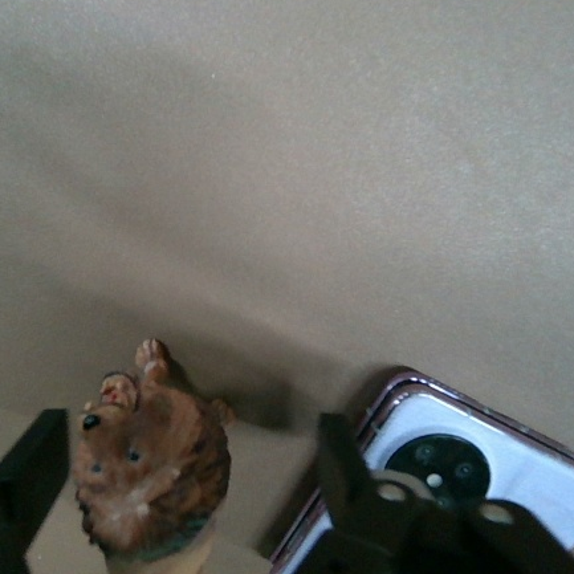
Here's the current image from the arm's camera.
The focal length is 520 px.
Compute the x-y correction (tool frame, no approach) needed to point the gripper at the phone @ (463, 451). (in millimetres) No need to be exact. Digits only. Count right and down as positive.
78, -10
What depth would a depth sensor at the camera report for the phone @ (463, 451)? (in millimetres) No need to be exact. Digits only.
145
